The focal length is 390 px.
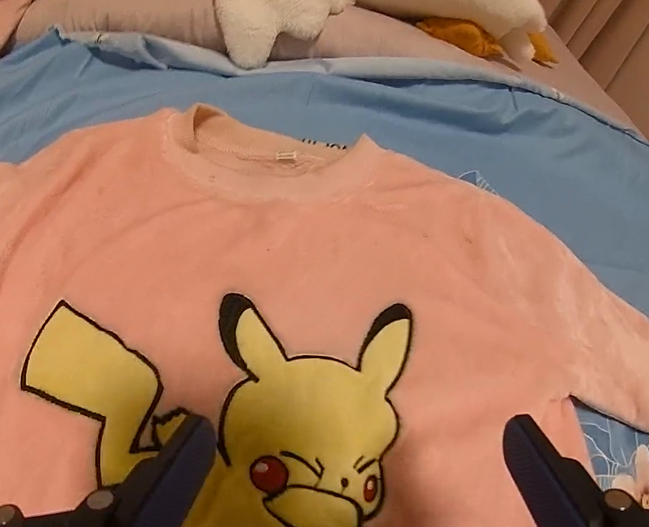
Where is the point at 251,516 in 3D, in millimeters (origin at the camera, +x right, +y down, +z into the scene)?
(-33, 102, 133)

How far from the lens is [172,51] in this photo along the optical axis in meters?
0.32

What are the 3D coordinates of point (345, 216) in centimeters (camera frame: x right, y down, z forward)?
(1.3, -3.0, 25.0)

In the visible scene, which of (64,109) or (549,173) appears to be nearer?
(64,109)

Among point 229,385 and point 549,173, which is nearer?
point 229,385

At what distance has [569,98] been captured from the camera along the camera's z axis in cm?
42.2

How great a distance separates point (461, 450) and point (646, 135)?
4.533 ft

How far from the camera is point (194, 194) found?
0.23 metres

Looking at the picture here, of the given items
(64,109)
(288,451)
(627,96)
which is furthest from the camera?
(627,96)

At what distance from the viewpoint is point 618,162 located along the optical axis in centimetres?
43.9

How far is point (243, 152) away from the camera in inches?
10.42

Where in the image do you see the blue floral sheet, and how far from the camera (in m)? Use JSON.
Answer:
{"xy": [490, 134], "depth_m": 0.399}

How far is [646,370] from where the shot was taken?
0.24 metres

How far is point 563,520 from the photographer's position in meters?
0.06

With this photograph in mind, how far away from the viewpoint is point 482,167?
14.50 inches

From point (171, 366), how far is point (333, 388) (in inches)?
3.10

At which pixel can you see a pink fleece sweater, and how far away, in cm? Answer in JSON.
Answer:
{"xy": [300, 254], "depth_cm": 22.5}

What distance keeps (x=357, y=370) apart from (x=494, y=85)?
0.37 metres

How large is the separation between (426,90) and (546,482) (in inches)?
15.28
